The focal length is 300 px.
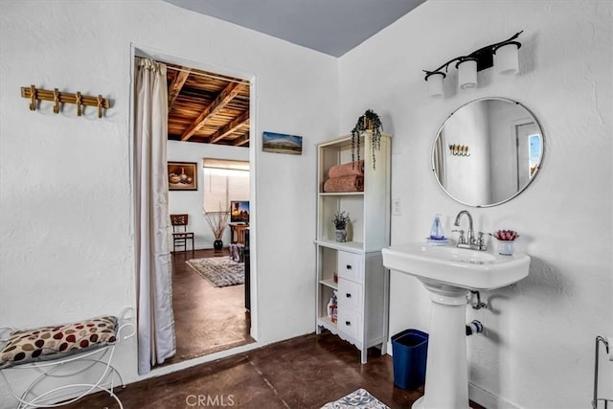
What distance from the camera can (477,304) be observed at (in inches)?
69.6

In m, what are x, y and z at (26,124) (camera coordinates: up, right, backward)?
(0.46, -1.61, -1.73)

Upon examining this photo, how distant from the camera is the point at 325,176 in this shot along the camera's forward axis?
2.86m

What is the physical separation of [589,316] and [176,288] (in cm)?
421

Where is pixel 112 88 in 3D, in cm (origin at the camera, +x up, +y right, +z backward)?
(75, -126, -196)

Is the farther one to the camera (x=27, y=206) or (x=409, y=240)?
(x=409, y=240)

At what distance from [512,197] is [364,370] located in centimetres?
152

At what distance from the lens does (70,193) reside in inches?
72.9

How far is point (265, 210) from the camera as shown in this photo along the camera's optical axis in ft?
8.42

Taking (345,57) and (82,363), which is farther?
(345,57)

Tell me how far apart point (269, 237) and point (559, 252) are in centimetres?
192

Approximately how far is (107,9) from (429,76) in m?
2.12

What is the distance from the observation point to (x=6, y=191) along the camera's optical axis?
169cm

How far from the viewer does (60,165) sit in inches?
71.8

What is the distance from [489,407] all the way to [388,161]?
1.71 meters

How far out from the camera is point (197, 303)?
11.8ft

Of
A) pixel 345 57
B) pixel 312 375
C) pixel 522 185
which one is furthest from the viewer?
pixel 345 57

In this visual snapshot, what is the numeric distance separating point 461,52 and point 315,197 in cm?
157

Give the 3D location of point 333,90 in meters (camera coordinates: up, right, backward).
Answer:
(1.11, 0.27, -2.94)

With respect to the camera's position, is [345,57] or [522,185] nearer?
[522,185]

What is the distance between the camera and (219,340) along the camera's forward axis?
2596mm

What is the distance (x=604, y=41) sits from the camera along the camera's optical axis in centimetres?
136

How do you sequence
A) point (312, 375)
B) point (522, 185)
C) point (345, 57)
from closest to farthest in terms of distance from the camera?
point (522, 185)
point (312, 375)
point (345, 57)
